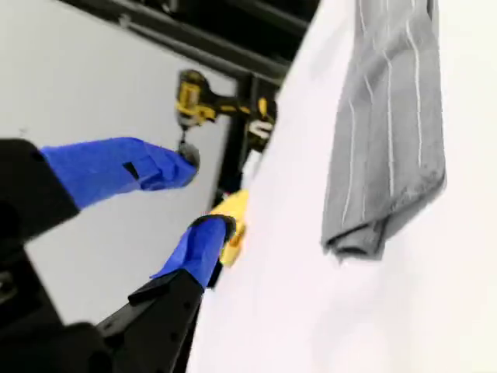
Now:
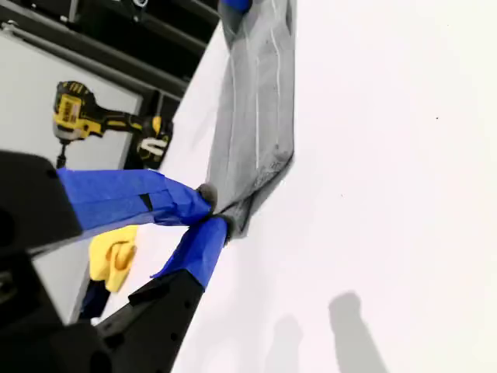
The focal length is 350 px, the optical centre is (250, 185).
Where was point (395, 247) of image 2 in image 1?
out of view
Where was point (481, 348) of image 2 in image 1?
out of view
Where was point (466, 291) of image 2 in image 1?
out of view
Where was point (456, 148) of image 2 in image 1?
out of view
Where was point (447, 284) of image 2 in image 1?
out of view
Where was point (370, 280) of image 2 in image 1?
out of view
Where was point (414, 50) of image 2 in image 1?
out of view
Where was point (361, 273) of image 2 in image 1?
out of view
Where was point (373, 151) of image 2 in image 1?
out of view
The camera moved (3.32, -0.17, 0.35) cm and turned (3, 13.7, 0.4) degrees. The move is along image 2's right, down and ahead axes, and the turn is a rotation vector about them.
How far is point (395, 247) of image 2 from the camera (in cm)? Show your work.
Same point in image 1: out of view, so can't triangulate
Depth by eye ≈ 15.2 cm
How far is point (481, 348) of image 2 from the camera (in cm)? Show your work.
Same point in image 1: out of view, so can't triangulate
Depth by eye ≈ 11.2 cm
